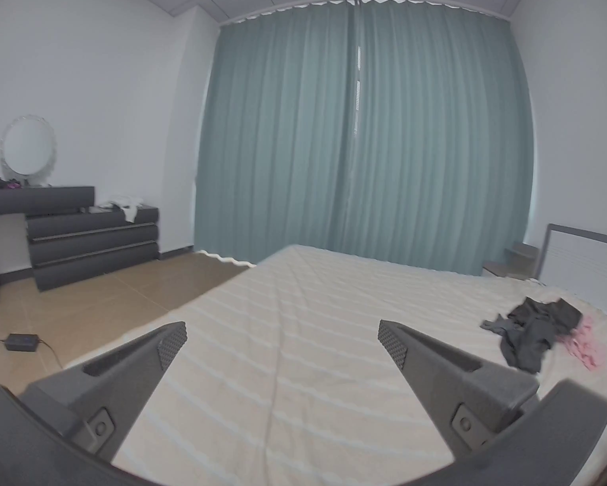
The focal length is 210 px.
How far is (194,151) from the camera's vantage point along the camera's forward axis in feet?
6.408

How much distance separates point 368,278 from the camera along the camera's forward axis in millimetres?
1063

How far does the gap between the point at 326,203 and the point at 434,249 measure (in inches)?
39.27

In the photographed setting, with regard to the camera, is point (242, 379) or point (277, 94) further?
point (277, 94)

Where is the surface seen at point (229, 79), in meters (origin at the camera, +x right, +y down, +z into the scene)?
(-0.775, -1.777, 1.719)

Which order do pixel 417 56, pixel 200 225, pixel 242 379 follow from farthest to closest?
1. pixel 200 225
2. pixel 417 56
3. pixel 242 379

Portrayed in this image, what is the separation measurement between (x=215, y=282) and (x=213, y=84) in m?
2.159

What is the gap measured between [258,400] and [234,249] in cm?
193.0

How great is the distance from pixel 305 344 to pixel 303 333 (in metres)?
0.047

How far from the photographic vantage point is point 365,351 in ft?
1.718

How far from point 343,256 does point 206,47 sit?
2.701 m

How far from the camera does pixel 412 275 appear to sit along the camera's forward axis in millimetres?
1167

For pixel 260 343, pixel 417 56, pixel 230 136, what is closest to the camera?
pixel 260 343

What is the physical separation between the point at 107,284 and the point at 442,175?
2805 mm

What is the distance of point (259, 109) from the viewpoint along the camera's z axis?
1.721 m

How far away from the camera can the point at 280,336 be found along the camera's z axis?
21.66 inches

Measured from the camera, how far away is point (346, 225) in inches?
67.80

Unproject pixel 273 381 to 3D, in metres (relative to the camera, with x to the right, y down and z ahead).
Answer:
(-0.058, 0.297, 0.391)

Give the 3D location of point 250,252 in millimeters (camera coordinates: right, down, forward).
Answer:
(-542, 107, 2077)

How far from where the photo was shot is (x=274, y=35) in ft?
4.896

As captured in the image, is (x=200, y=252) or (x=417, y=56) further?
(x=200, y=252)

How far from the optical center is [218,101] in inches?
71.20

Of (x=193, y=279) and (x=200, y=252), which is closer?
(x=193, y=279)
